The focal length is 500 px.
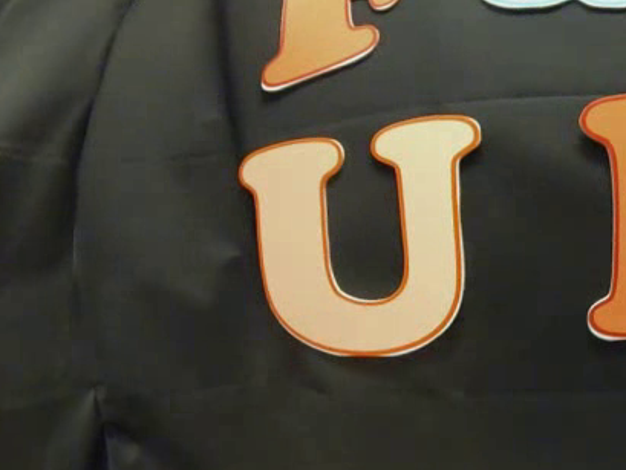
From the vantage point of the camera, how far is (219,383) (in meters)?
0.762

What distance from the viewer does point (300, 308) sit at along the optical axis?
69.8 cm

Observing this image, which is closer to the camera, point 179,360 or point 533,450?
point 533,450

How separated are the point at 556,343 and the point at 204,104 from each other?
0.767 m

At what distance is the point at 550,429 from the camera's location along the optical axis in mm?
511

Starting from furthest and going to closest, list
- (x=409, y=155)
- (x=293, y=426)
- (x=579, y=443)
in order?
1. (x=293, y=426)
2. (x=409, y=155)
3. (x=579, y=443)

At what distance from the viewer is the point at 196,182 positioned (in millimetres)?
858

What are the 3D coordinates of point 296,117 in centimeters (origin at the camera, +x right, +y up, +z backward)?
(-4.0, 20.5, -76.5)

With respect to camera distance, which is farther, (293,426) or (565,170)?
(293,426)

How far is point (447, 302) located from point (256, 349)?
325mm

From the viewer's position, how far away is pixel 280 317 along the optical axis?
2.354 ft

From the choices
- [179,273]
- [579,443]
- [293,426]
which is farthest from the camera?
[179,273]

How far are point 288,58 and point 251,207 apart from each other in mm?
282

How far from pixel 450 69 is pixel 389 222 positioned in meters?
0.255

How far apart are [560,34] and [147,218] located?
27.99 inches

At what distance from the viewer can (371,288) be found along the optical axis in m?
0.643

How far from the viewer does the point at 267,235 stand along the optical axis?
74.9cm

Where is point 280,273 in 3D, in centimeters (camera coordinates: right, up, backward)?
(-4.8, -6.0, -72.5)

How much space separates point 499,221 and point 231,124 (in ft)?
1.747

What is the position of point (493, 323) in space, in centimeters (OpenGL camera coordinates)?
(21.6, -12.2, -55.1)

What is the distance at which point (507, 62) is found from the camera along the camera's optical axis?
0.595m

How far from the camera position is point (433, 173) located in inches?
24.01
